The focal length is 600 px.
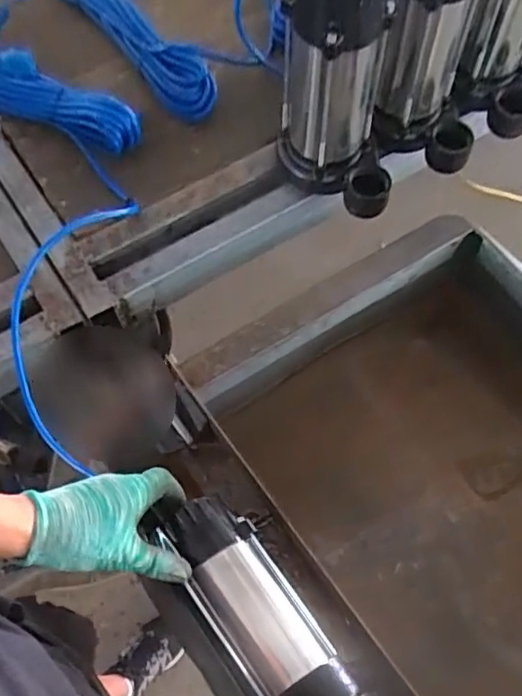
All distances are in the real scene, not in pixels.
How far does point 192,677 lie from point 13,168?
101.1cm

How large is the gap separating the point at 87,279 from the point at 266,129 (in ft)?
1.04

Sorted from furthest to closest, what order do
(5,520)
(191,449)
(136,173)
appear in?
(136,173), (191,449), (5,520)

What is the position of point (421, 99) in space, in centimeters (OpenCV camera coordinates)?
(20.9, -29.0, 88.7)

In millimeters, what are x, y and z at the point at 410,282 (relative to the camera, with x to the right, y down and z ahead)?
(199, -69, 840)

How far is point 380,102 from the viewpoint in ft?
2.91

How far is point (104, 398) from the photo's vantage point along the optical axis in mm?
816

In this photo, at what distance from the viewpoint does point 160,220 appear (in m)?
0.85

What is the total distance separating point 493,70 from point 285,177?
0.32 metres

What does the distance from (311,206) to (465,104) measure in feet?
0.87

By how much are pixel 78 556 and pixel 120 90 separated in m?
0.69

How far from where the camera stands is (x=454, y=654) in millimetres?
714

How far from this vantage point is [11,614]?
0.41 meters

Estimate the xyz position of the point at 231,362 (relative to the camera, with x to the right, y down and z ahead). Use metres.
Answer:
(-0.032, 0.029, 0.735)

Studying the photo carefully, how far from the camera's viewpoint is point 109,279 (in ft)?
2.65

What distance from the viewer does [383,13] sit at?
28.77 inches

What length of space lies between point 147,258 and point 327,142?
0.26m

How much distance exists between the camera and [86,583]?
1321 mm

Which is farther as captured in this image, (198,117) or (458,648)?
(198,117)

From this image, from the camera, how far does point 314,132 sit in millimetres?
821

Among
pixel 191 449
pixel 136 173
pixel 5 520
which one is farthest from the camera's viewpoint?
pixel 136 173
